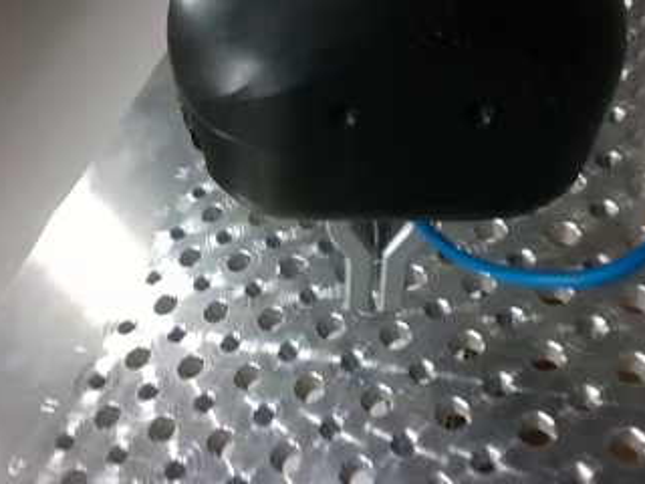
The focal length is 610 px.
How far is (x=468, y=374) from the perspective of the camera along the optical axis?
0.159 m

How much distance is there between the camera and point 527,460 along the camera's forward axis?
143 millimetres

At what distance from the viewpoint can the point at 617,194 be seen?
0.179 meters

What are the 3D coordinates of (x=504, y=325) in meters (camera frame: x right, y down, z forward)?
(0.049, 0.022, 0.164)

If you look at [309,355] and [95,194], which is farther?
[95,194]

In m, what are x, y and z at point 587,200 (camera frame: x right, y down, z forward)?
(0.078, -0.012, 0.180)

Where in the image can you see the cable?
[579,275]

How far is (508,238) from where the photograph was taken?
17.9 cm

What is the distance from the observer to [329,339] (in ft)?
0.581

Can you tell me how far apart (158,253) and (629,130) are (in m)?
0.161

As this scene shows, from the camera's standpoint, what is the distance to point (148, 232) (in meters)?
0.226

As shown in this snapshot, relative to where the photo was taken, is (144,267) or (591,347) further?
(144,267)

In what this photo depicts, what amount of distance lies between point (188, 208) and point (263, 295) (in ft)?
0.178

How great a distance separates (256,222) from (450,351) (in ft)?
0.281

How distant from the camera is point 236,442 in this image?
0.166 meters

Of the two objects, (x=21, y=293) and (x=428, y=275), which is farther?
(x=21, y=293)

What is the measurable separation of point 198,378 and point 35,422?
5.3 cm

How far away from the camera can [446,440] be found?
0.494 ft
